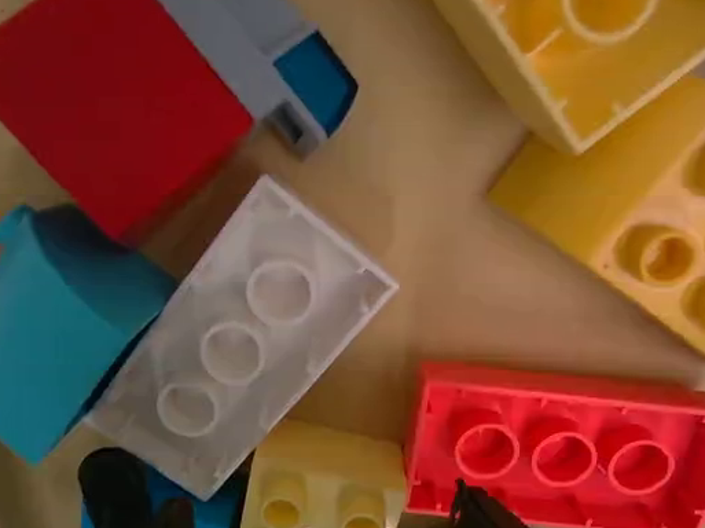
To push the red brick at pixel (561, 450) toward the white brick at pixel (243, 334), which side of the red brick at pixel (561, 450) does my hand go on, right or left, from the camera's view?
right

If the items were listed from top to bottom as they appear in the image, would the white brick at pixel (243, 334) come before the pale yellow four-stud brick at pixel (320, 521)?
yes

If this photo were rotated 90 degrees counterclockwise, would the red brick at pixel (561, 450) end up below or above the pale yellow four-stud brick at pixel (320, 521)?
above

